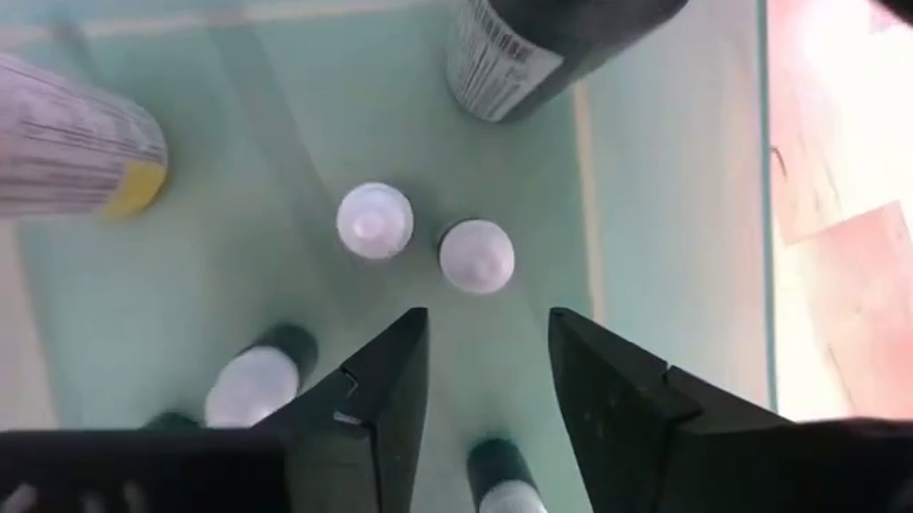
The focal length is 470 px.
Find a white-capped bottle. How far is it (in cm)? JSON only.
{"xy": [475, 255], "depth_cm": 10.3}
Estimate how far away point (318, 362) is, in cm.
14.3
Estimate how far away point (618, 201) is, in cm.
14.7
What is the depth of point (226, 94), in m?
0.134
